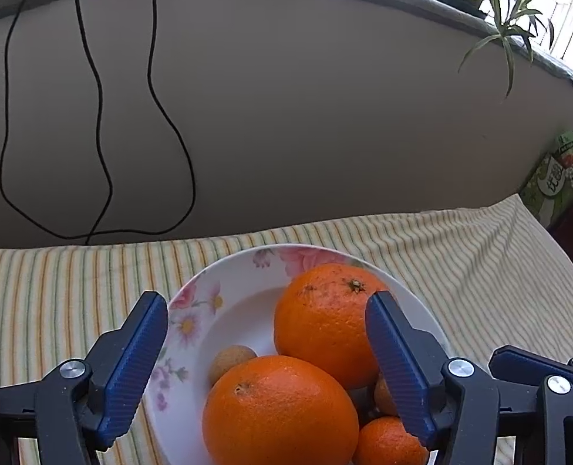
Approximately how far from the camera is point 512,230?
14.13 inches

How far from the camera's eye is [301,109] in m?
0.395

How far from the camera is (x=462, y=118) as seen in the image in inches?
19.48

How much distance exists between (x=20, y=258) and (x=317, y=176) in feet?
1.243

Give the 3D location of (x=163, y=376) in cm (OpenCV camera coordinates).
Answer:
(-5.9, 7.1, 15.9)

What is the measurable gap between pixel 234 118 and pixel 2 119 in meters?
0.250

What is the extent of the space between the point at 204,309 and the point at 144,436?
0.264ft

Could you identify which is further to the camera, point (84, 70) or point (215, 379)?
point (84, 70)

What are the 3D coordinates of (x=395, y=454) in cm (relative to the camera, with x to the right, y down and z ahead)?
(4.9, 9.9, 13.2)

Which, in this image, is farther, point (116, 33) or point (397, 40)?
point (397, 40)

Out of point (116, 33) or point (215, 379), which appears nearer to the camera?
point (215, 379)

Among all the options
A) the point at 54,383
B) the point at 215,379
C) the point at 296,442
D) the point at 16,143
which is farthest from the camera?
the point at 16,143

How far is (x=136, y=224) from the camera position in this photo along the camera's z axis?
0.429 metres

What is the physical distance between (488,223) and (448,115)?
207 millimetres

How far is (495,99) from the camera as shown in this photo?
489 millimetres

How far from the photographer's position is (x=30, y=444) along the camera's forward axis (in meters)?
0.129

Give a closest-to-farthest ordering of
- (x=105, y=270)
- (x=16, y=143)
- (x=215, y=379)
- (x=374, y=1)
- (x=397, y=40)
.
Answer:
(x=215, y=379) → (x=105, y=270) → (x=16, y=143) → (x=374, y=1) → (x=397, y=40)

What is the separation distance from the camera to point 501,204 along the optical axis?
389 millimetres

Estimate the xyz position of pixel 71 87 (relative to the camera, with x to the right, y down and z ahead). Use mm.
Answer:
(-195, -130, 266)

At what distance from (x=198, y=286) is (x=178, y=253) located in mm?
56

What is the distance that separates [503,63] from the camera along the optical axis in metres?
0.435

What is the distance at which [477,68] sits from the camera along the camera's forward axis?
42.8 cm

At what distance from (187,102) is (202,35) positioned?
0.242ft
